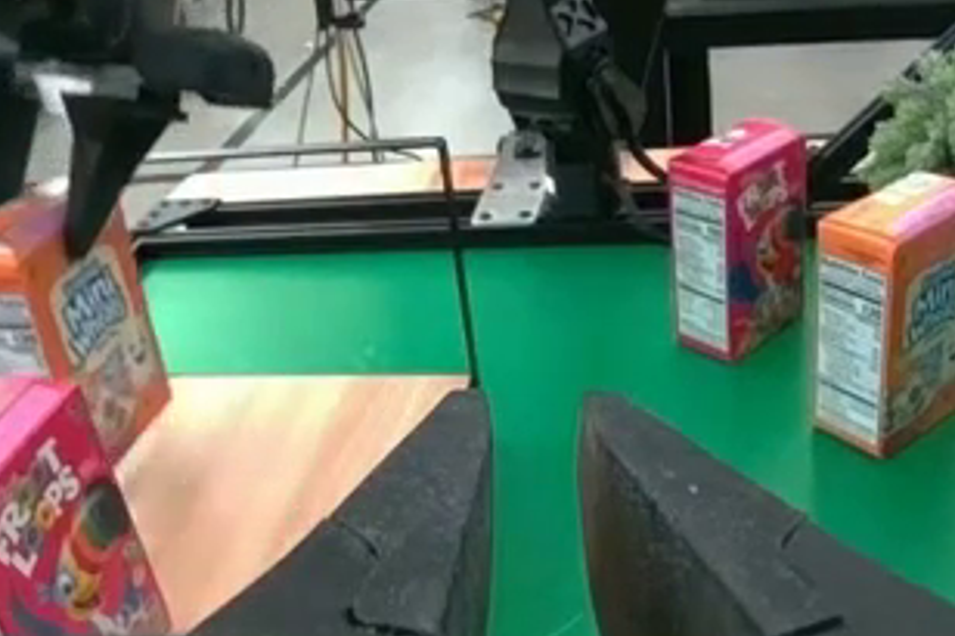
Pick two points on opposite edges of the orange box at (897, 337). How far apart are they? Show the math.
Actual span ~ 13.5 cm
Endpoints: (893, 452), (903, 179)
Apparent span = sqrt((903 - 893)**2 + (452 - 179)**2) = 273 px
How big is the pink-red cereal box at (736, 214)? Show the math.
Actual span ~ 13.4 cm
Endpoints: (736, 125), (736, 358)
Apparent span = 358 - 125 = 233 px
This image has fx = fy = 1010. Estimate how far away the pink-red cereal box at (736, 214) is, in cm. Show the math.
Distance = focal length * actual span / apparent span = 1010 * 13.4 / 233 = 58.1 cm
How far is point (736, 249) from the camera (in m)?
0.56
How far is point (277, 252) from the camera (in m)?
0.81
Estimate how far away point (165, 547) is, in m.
0.45
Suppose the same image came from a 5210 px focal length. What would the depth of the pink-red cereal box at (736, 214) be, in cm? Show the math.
Distance = focal length * actual span / apparent span = 5210 * 13.4 / 233 = 299.6 cm
